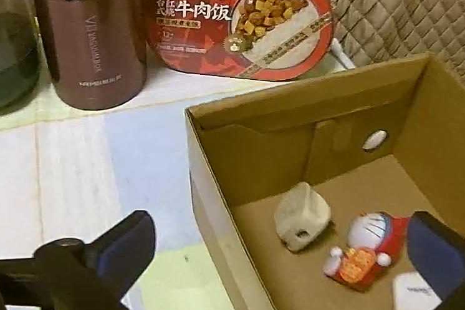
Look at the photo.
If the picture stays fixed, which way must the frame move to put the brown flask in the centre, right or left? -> Left.
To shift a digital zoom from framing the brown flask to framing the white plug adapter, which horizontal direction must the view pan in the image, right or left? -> Right.
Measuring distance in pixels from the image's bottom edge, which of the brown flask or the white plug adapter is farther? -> The brown flask.
